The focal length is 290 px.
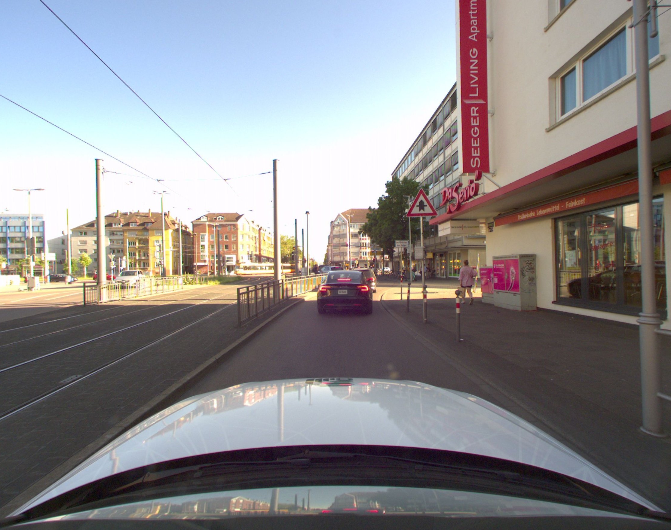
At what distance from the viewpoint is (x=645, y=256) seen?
8.87 feet

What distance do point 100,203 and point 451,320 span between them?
1520 cm

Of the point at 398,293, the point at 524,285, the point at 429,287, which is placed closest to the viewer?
the point at 524,285

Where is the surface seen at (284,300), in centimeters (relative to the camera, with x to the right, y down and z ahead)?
(-224, 153, 1249)

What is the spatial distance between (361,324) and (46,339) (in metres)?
6.97

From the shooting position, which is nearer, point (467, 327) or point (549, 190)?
point (467, 327)

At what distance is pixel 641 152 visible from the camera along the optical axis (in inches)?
108

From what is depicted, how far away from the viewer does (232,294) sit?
15.9 meters

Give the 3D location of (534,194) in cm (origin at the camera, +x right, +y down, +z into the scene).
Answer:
(535, -188, 808)

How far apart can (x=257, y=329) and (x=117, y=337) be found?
2.96 meters

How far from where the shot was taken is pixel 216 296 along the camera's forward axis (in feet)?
49.0

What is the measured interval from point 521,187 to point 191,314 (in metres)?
10.0

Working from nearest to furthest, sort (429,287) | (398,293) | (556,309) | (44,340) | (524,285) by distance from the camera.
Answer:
1. (44,340)
2. (556,309)
3. (524,285)
4. (398,293)
5. (429,287)

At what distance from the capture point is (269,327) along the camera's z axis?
758cm

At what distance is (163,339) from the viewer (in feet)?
19.4

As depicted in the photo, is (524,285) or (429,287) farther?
(429,287)

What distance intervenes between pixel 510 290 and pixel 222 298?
11868 millimetres

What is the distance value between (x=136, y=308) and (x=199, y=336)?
266 inches

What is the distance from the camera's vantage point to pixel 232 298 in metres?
14.0

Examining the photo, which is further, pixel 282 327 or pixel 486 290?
pixel 486 290

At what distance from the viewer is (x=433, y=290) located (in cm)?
1803

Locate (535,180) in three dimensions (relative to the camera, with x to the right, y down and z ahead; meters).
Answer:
(4.50, -1.89, 6.76)

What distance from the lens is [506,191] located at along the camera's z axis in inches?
309
